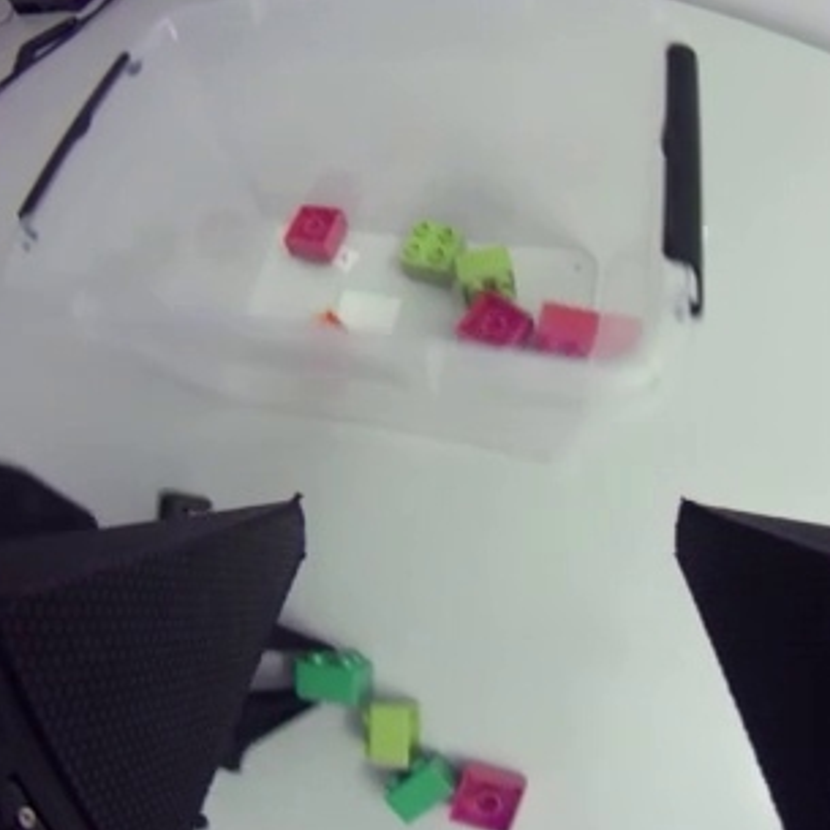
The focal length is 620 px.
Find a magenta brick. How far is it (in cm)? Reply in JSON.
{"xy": [496, 322], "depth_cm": 34.7}
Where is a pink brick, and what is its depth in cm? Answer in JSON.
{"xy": [319, 221], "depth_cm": 39.1}
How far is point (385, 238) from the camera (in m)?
0.41
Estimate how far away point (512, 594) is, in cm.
31.0
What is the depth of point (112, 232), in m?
0.27
